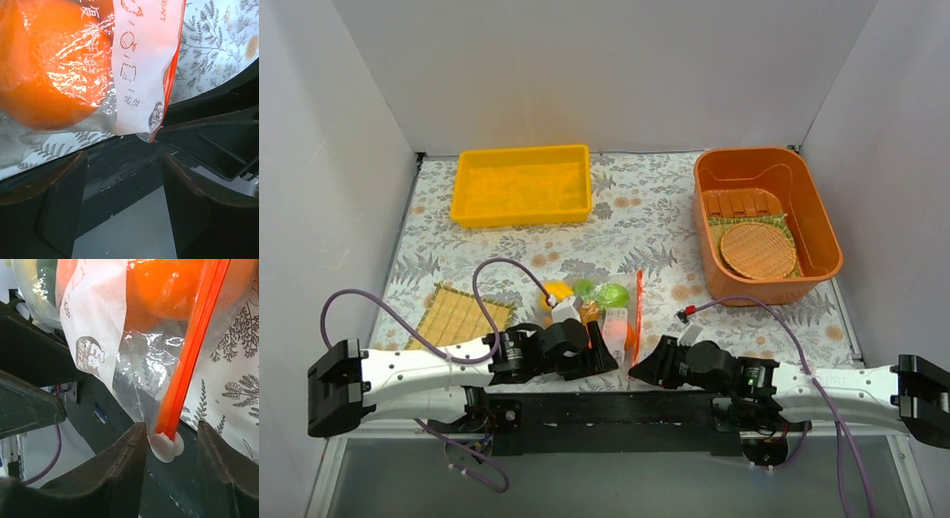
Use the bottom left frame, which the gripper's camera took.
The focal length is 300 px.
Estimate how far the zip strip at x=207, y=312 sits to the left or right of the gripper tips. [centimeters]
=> 1.4 centimeters right or so.
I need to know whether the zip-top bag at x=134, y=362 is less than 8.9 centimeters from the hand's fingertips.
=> yes
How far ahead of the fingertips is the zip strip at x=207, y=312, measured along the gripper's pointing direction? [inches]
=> Roughly 0.6 inches.
